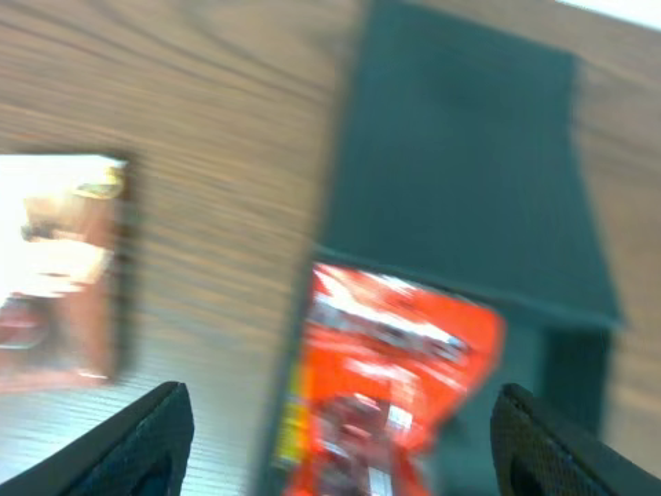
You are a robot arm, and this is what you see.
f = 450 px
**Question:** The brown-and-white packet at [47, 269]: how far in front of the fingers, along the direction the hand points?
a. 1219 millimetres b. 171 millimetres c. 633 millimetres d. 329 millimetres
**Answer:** b

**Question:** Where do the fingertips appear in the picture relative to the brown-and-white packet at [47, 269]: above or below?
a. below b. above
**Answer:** a

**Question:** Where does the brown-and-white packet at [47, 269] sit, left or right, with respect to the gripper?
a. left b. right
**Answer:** a

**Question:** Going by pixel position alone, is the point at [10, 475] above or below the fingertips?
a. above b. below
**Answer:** b

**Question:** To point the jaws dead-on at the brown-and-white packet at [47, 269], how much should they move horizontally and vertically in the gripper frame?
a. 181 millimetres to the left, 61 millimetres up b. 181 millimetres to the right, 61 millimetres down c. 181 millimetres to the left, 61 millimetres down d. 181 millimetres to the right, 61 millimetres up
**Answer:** c

